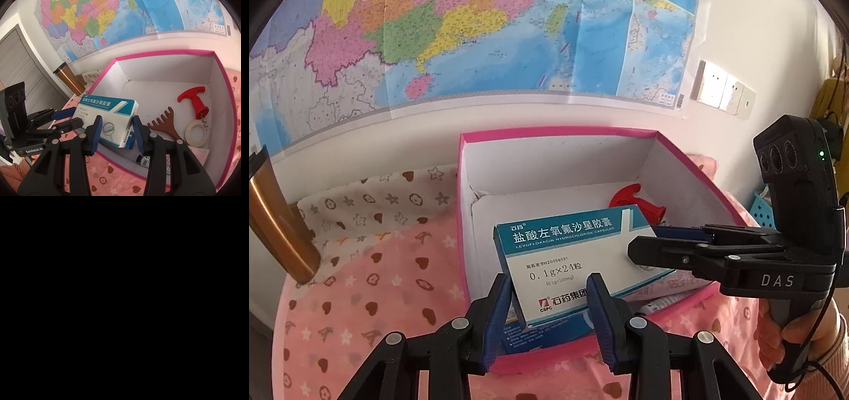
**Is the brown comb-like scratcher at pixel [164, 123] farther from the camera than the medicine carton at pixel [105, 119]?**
Yes.

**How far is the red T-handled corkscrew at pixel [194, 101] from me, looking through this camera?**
Roughly 6.0 inches.

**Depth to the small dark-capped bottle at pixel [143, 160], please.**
Roughly 5.3 inches.

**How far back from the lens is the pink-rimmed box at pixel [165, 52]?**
Roughly 7.1 inches.

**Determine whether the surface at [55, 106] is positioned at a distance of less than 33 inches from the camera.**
No.

